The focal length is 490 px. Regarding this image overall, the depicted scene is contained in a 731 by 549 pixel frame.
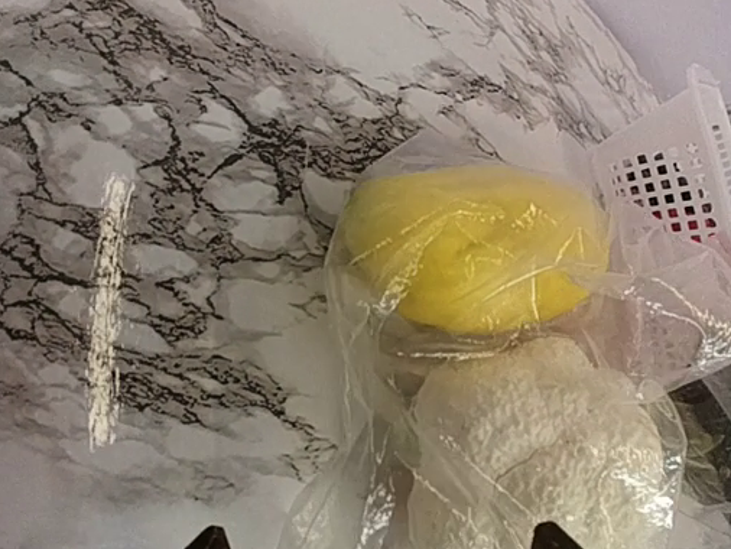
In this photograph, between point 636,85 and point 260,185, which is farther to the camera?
point 636,85

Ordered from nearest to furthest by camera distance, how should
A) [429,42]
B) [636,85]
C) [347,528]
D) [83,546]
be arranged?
[83,546] → [347,528] → [429,42] → [636,85]

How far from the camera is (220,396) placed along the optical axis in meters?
0.14

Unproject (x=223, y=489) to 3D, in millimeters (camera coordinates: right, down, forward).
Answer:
(-44, 65, 135)

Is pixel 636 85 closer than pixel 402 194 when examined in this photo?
No

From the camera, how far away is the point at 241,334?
0.15m

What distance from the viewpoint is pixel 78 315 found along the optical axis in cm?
11.7

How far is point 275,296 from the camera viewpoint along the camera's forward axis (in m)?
0.16

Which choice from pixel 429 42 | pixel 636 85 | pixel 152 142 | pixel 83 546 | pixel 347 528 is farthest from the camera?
pixel 636 85

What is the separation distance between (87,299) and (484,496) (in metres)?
0.12

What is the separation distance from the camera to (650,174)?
0.30 metres

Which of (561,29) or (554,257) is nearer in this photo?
(554,257)

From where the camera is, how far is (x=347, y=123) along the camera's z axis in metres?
0.19

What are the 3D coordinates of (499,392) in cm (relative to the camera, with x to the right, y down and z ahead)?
(3.7, 3.2, 12.9)

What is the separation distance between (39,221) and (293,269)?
8.4cm

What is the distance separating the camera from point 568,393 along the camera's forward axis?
0.430 feet

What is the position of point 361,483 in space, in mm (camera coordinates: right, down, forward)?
(-2, 76, 168)

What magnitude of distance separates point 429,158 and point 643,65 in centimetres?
56.9

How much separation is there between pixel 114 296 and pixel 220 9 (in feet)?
0.36

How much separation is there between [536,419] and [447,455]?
2.7 cm

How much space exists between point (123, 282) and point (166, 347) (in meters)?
0.02

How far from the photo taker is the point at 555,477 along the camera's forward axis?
119 millimetres

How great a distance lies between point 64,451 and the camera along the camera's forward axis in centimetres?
10.8
